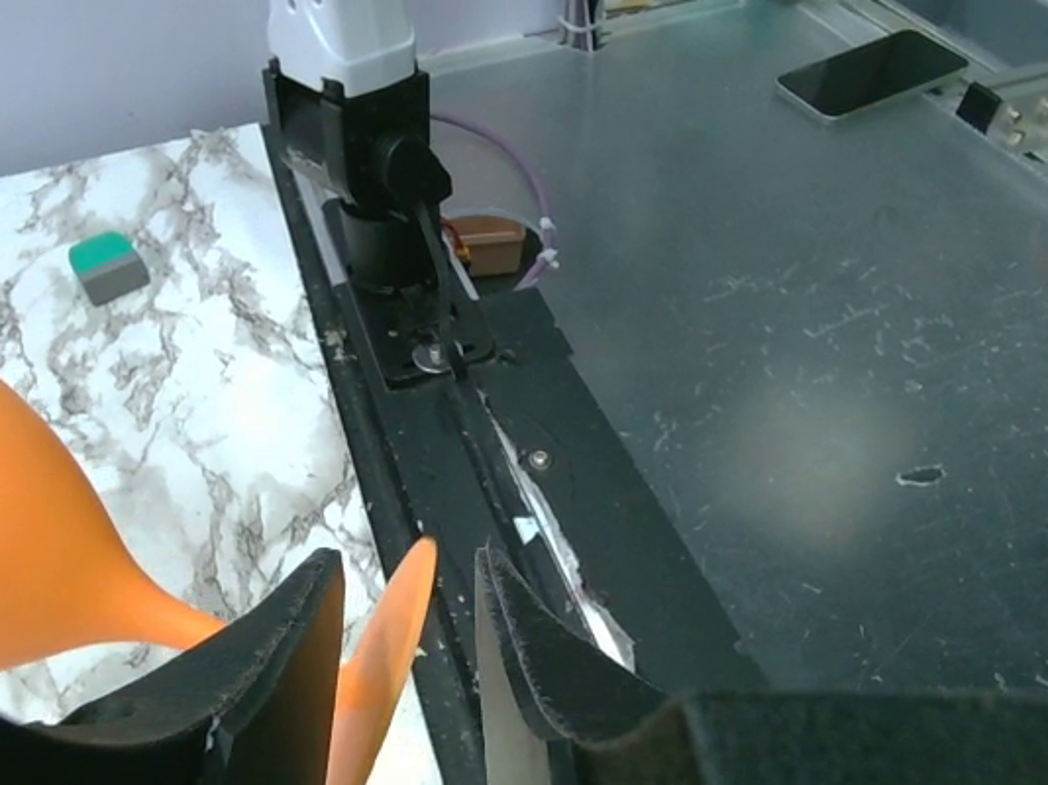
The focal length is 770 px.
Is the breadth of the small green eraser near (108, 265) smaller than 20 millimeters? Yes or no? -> no
